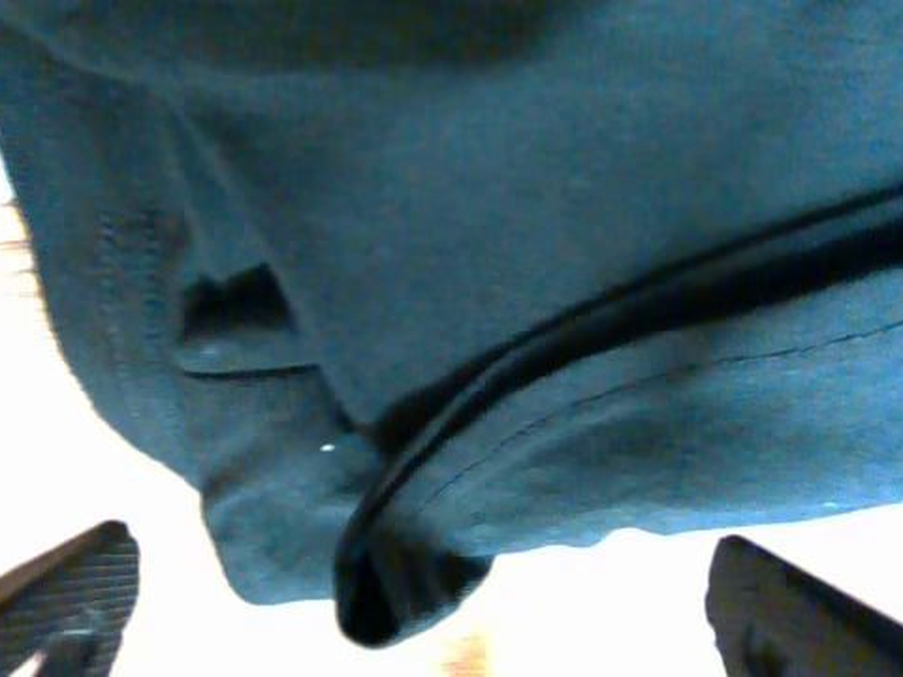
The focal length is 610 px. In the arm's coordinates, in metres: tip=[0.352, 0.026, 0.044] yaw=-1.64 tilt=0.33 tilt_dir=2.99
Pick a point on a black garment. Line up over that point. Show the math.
Black garment: at (527, 273)
Spot straight below the gripper: (430, 337)
Error right in the picture ~ 0.019 m
Error up in the picture ~ 0.014 m
Picture right, in the arm's axes = (cos(yaw), sin(yaw)) = (cos(-1.64), sin(-1.64)) = (-0.069, -0.998)
Picture up, in the arm's axes = (-sin(yaw), cos(yaw)) = (0.998, -0.069)
Move = error right * picture right + error up * picture up = 0.019 * (-0.069, -0.998) + 0.014 * (0.998, -0.069) = (0.013, -0.020) m
New position = tip + move = (0.352, 0.026) + (0.013, -0.020) = (0.365, 0.006) m
Length of the move = sqrt(0.013**2 + (-0.020)**2) = 0.024 m
Lined up before the move (within 0.02 m)? 0.024 >= 0.02, so no
